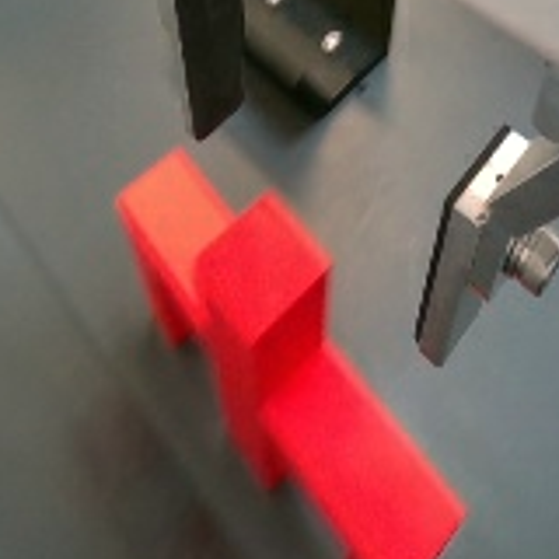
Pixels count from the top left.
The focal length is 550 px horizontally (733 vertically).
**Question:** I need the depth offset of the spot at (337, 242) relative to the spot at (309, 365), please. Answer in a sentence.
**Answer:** In this image, the spot at (337, 242) is behind the spot at (309, 365) by roughly 0.110m.

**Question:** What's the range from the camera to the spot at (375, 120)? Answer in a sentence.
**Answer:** Looking through the camera, the spot at (375, 120) is about 0.336m away.

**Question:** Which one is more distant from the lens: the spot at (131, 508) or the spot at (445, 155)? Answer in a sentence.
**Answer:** Seen from the camera, of the spot at (131, 508) and the spot at (445, 155) the further one is the spot at (445, 155).

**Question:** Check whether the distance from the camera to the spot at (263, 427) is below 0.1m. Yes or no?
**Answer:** no

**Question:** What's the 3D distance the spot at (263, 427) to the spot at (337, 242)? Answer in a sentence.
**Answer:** Taking depth into account, the spot at (263, 427) and the spot at (337, 242) are 0.126m apart.

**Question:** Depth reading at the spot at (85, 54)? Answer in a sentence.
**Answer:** The estimated depth of the spot at (85, 54) from the camera is 0.370m.

